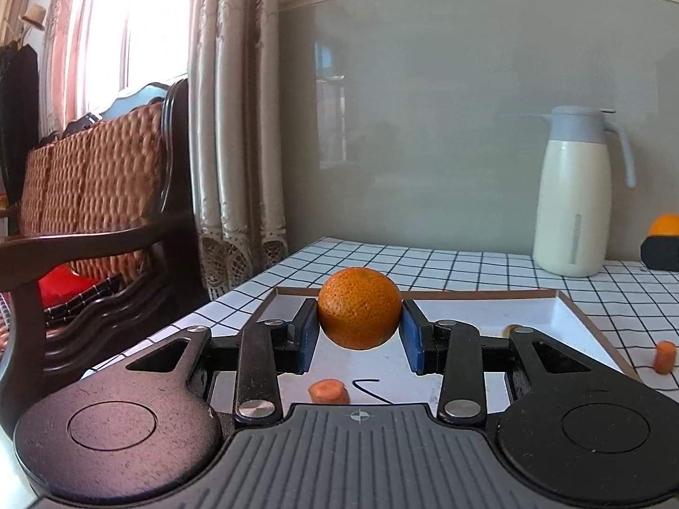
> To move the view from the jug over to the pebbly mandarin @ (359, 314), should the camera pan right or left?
Left.
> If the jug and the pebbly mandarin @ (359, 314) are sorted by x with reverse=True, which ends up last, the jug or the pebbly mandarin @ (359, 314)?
The pebbly mandarin.
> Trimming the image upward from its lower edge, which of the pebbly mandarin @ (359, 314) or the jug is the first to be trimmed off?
The pebbly mandarin.
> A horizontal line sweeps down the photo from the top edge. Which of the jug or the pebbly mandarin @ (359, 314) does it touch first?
The jug.
